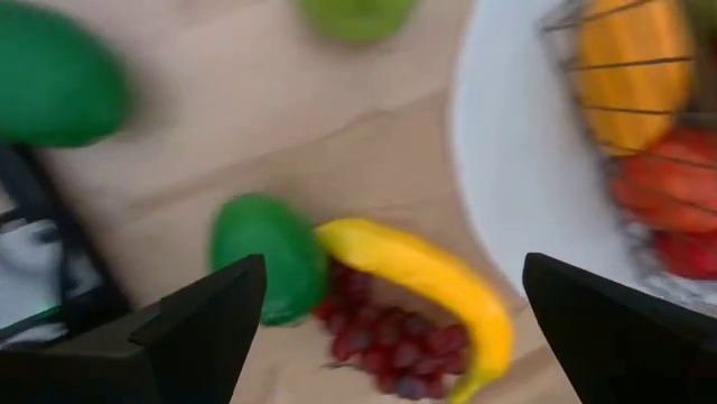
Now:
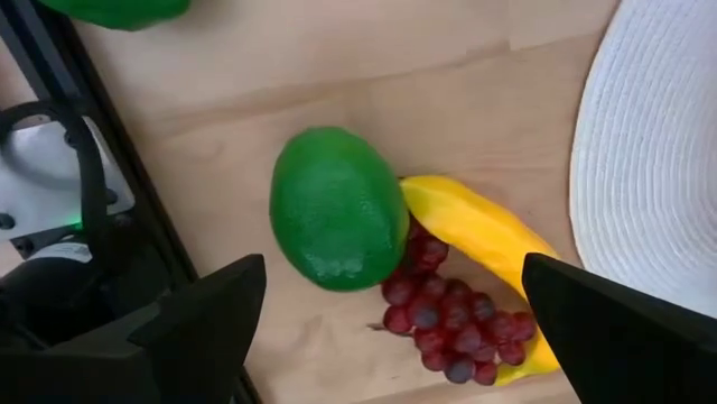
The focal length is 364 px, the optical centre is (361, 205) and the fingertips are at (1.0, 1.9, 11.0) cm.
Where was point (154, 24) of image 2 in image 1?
[100, 139]
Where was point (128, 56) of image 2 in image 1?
[85, 167]
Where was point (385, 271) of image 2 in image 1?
[311, 303]
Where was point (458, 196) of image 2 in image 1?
[372, 232]
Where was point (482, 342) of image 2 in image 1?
[420, 356]
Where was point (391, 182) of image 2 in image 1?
[304, 230]
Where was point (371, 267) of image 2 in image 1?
[297, 303]
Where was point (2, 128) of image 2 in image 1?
out of view
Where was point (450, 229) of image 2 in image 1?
[369, 260]
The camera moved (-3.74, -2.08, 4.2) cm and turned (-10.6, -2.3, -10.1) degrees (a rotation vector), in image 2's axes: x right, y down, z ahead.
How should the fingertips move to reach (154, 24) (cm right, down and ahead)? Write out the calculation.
Same point in image 1: (100, 139)
Lens distortion: small
With the camera's turn undone = (100, 139) rotated by (10.6, 2.3, 10.1) degrees = (128, 23)
Disparity in x = 128 - 154 = -26 px
Pixels from centre = 128 - 361 = -233 px
Depth = (focal length * move right - pixels from centre * move ahead) / disparity = (364 * (-3.74) - (-233) * 4.2) / (-26) = (-1361.36 - (-978.6)) / (-26) = -382.76 / (-26) = 14.7 cm
Right of the camera ~ -8.5 cm
Down from the camera ~ -7.4 cm
Offset = (right, down, depth) - fingertips = (-8.5, -7.4, 14.7) - (1.0, 1.9, 11.0) = (-9.5, -9.3, 3.7) cm
Is that point where the fingertips would close? no
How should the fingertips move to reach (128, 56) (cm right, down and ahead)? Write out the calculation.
Same point in image 1: (85, 167)
Lens distortion: small, but the point shifts too little to triangulate reliably
Estimated depth ~ 17.6 cm
Right of the camera ~ -11.4 cm
Down from the camera ~ -7.3 cm
Offset = (right, down, depth) - fingertips = (-11.4, -7.3, 17.6) - (1.0, 1.9, 11.0) = (-12.4, -9.2, 6.6) cm
Is that point where the fingertips would close? no
